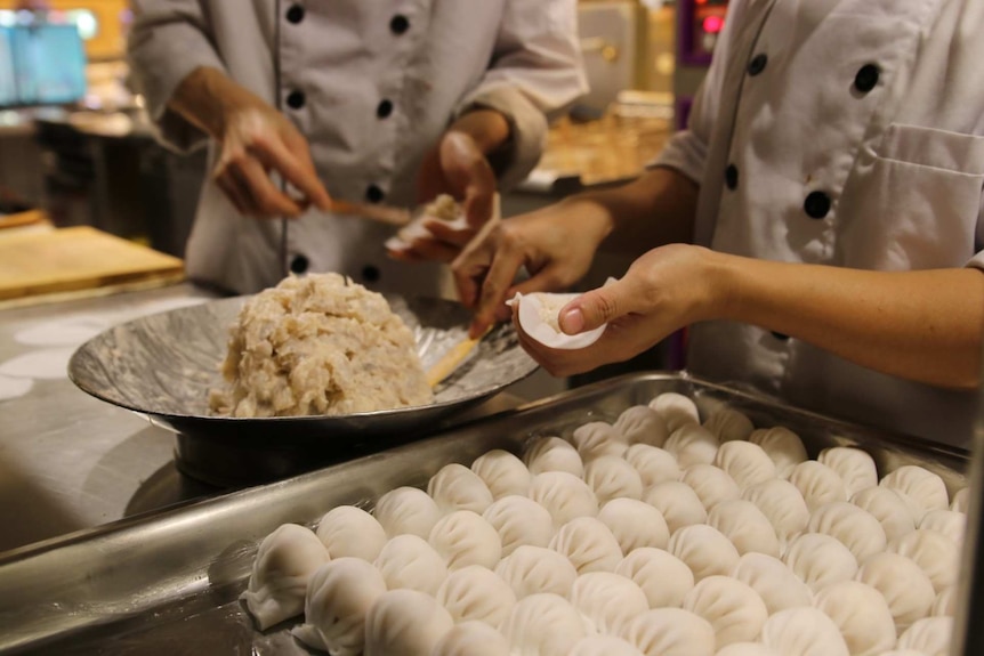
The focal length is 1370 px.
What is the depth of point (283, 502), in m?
0.806
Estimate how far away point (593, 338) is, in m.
0.871
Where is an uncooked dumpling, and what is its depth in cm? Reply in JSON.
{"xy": [282, 574], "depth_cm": 75.3}
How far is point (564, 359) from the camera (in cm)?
88.8
